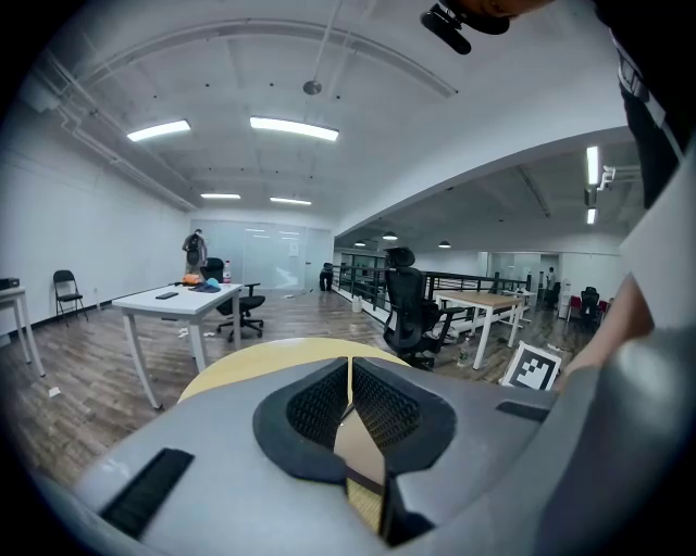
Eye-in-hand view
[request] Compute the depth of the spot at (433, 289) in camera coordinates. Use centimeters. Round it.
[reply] The spot at (433, 289) sits about 224 centimeters away.
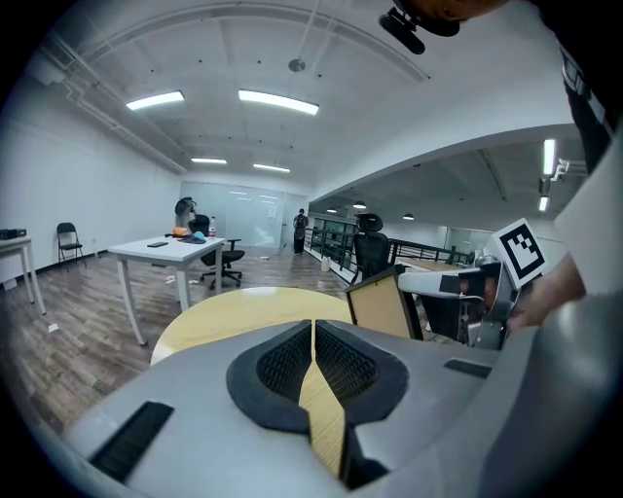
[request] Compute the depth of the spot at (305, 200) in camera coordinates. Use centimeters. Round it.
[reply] The spot at (305, 200) sits about 612 centimeters away.
